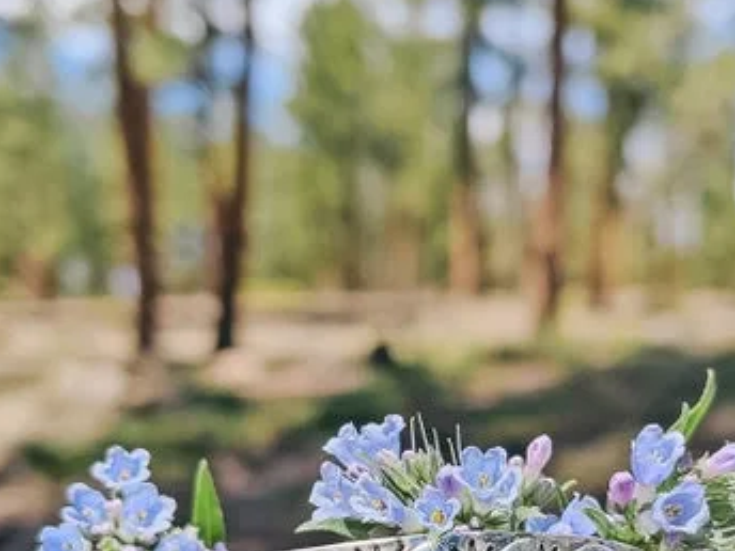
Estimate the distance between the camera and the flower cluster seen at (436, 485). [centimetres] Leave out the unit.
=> 19.5
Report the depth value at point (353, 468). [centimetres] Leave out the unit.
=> 20.0
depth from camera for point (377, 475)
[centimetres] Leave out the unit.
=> 20.2
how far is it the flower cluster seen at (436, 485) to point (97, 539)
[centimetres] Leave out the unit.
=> 3.9
